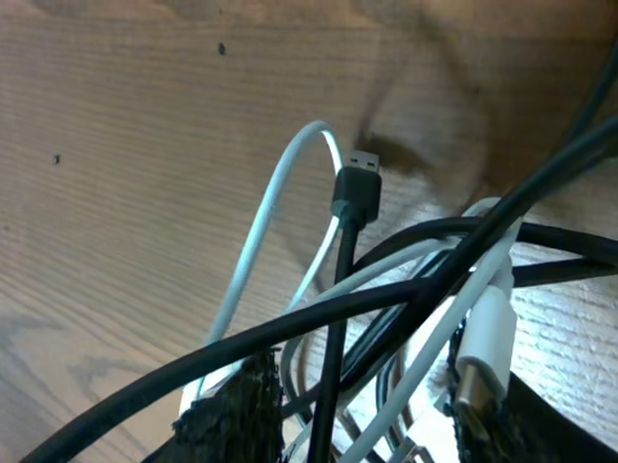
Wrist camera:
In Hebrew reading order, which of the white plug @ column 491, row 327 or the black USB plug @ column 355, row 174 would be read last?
The black USB plug

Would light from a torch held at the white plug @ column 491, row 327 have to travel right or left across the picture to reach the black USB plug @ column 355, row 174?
Left

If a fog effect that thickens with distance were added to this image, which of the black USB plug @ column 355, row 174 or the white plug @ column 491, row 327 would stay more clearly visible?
The white plug

